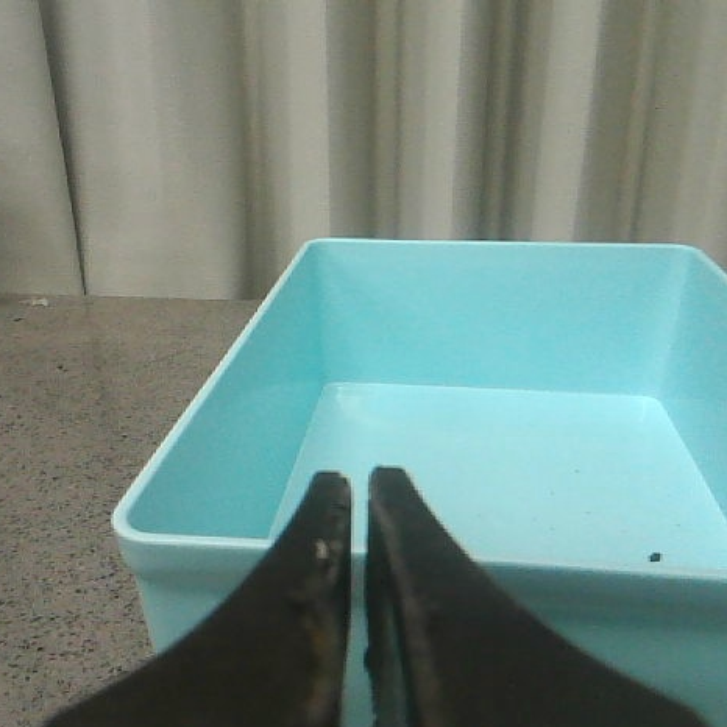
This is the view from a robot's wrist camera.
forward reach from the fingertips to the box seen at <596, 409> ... 33 centimeters
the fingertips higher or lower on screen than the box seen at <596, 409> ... lower
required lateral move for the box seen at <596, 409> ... right
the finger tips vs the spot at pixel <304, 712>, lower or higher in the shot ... higher
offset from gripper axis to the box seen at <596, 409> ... right: 15 centimeters, down: 13 centimeters
